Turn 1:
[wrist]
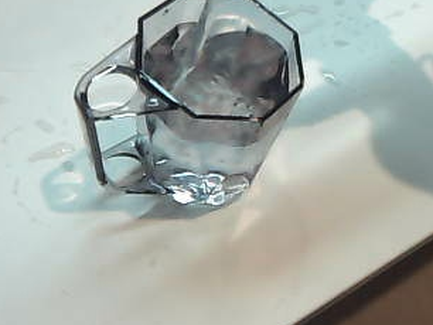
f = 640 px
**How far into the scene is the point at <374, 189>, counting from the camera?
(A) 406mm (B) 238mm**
A

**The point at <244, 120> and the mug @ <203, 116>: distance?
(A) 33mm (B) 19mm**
B

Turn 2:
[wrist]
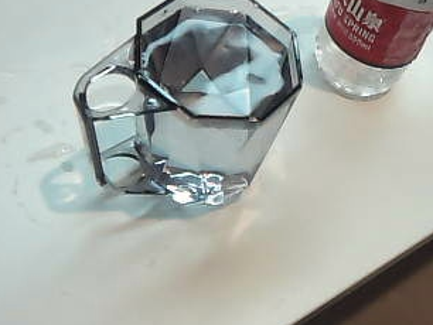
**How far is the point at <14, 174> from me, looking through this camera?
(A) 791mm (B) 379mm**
B

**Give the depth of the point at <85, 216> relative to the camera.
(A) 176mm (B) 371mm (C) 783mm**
B

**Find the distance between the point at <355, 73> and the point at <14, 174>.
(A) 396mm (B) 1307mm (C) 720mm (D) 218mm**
D

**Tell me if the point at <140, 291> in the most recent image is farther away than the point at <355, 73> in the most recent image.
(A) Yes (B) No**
B

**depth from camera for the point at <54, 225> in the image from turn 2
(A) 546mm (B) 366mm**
B

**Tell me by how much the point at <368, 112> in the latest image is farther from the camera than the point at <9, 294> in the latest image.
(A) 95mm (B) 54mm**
A

